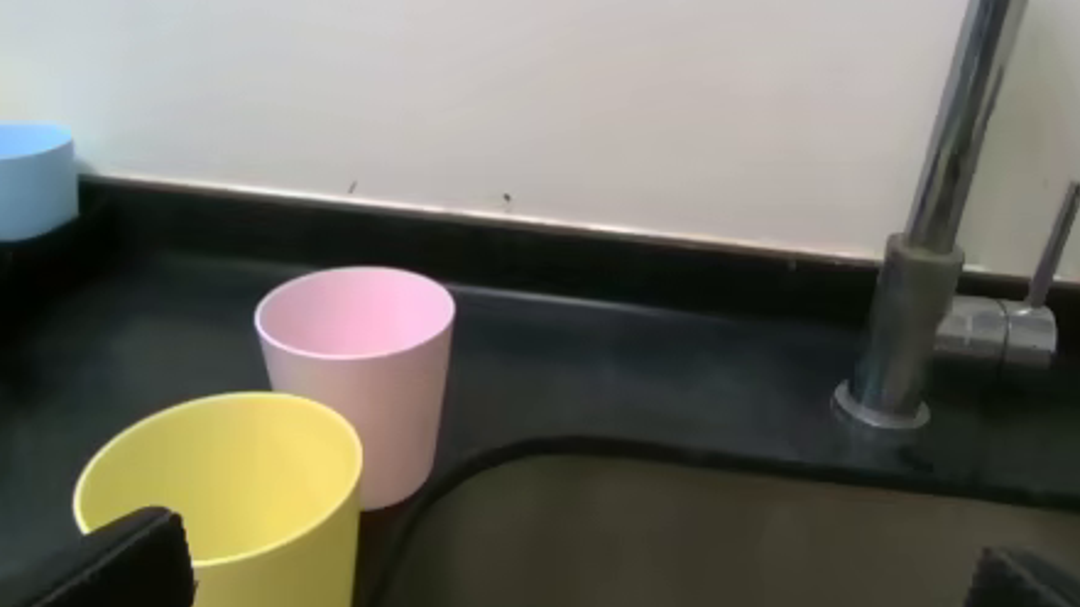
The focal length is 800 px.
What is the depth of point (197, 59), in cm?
49.0
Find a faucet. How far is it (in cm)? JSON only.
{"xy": [926, 321], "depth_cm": 39.6}
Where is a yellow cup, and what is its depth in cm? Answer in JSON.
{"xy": [246, 461], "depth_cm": 26.4}
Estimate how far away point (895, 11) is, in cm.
44.4
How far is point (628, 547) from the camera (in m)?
0.377
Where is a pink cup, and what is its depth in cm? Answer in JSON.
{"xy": [353, 321], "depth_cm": 33.8}
